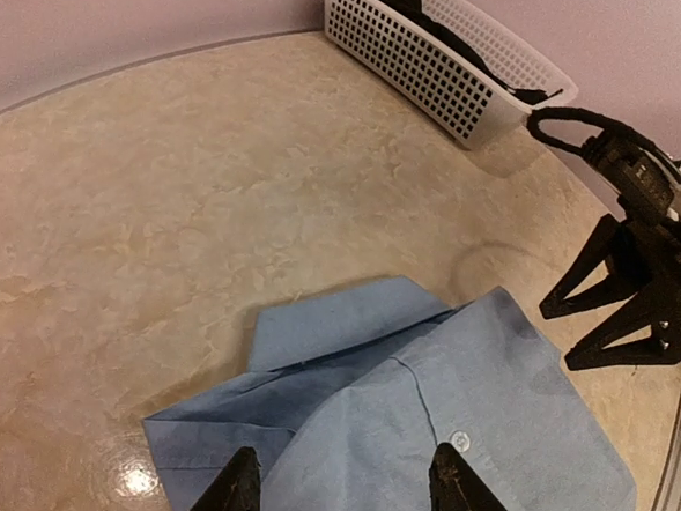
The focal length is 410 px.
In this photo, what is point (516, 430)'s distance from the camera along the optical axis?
24.2cm

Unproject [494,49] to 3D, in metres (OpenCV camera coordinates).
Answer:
(0.242, -0.325, 0.557)

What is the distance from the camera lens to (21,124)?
0.938 feet

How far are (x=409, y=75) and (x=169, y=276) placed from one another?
35.9 cm

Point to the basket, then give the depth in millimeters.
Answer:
(431, 58), 408 millimeters

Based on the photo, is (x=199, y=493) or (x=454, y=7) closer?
(x=199, y=493)

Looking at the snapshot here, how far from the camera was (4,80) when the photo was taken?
28.3 centimetres

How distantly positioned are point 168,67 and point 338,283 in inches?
12.03

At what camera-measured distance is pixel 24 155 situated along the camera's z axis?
0.886ft

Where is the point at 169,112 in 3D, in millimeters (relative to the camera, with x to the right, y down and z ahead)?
(-162, -136, 348)

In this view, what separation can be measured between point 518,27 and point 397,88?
0.292 meters

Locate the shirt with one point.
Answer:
[431,422]

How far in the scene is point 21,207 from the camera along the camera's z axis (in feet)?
0.807

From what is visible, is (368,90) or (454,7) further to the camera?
(454,7)

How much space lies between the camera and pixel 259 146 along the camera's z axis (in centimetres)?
35.9

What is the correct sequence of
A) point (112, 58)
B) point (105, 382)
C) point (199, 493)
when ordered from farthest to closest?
point (112, 58), point (105, 382), point (199, 493)

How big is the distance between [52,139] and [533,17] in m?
0.683

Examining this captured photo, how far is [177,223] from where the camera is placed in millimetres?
286

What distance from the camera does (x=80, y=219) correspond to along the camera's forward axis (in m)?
0.260
